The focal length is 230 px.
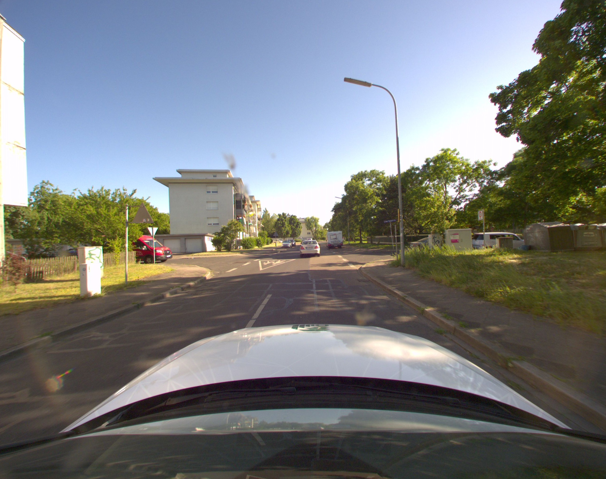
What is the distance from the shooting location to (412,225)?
3324 cm

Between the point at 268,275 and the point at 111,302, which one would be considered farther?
the point at 268,275

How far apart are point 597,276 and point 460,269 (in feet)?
9.28

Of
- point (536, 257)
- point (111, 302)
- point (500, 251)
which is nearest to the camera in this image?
point (111, 302)

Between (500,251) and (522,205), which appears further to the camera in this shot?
(522,205)

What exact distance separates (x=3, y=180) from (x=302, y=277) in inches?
565

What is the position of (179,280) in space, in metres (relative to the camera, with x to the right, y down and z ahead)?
(-5.46, 1.77, 9.70)

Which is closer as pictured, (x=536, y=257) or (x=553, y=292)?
(x=553, y=292)

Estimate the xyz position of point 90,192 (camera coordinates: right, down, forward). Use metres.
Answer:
(-14.14, -2.96, 14.79)

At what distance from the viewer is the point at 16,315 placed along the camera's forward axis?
509 cm

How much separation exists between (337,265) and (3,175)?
1648cm

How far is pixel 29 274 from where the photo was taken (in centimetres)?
739

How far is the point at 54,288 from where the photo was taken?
796cm

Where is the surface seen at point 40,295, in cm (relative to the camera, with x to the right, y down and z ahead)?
(-810, 173, 689)

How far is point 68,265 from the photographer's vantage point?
10.7 metres

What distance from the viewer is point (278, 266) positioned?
1328 centimetres

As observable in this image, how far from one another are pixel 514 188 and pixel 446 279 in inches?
394

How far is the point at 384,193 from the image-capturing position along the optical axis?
3079 centimetres

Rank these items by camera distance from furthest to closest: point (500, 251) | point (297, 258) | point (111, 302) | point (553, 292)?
point (297, 258)
point (500, 251)
point (111, 302)
point (553, 292)

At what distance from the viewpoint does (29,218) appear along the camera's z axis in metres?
15.3

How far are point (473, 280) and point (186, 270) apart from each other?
44.3 ft

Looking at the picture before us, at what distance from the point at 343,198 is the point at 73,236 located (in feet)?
95.1

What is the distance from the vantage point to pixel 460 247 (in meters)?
14.0
